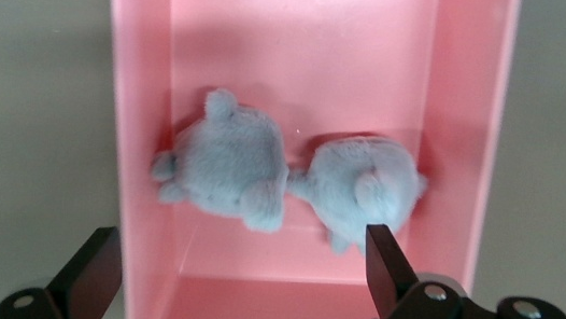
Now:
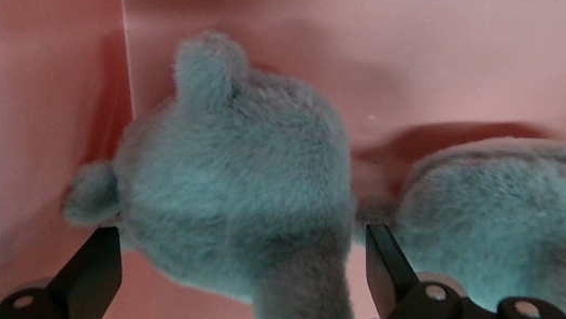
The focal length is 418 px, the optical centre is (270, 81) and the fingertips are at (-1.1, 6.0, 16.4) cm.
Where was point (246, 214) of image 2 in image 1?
[237, 163]
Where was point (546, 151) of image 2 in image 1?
[370, 139]
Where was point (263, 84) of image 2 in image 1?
[243, 111]
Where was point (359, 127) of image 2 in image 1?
[291, 136]
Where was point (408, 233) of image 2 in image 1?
[311, 180]
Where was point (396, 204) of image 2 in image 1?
[307, 169]
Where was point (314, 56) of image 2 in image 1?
[267, 100]
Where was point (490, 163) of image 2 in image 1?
[343, 144]
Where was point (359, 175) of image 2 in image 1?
[291, 159]
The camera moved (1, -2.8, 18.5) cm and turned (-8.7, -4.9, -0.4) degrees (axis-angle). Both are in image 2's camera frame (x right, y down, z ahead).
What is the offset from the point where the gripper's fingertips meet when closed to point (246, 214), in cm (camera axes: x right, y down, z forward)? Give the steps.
Same point in image 1: (237, 163)
Lens distortion: small
Corrected for the turn = (237, 163) rotated by (8.7, 4.9, 0.4) degrees = (273, 98)
Disparity in y = 98 − 214 = -116 px
Pixels from centre = 98 − 81 = 17 px
Depth = (focal length × move down − pixels from centre × move ahead) ÷ disparity = (418 × (-2.8) − 17 × 18.5) ÷ (-116) = (-1170.4 − 314.5) ÷ (-116) = -1484.9 ÷ (-116) = 12.8 cm
Right of the camera = (x − centre x) × depth ÷ focal length = (246 − 270) × 12.8 ÷ 418 = -0.7 cm
Down from the camera = (y − centre y) × depth ÷ focal length = (214 − 81) × 12.8 ÷ 418 = 4.1 cm
Offset = (right, down, depth) − fingertips = (-0.7, 4.1, 12.8) − (-1.1, 6.0, 16.4) = (0.4, -1.9, -3.6) cm
Between the fingers? no
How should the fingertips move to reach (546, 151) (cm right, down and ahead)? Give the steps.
Same point in image 1: (370, 139)
Lens distortion: small
Corrected for the turn = (370, 139) rotated by (8.7, 4.9, 0.4) degrees = (407, 77)
Disparity in x = 407 − 546 = -139 px
Pixels from centre = 407 − 270 = 137 px
Depth = (focal length × move right − pixels from centre × move ahead) ÷ disparity = (418 × 1 − 137 × 18.5) ÷ (-139) = (418 − 2534.5) ÷ (-139) = -2116.5 ÷ (-139) = 15.2 cm
Right of the camera ≈ 10.2 cm
Down from the camera ≈ 2.6 cm
Offset = (right, down, depth) − fingertips = (10.2, 2.6, 15.2) − (-1.1, 6.0, 16.4) = (11.3, -3.4, -1.2) cm
Between the fingers? no
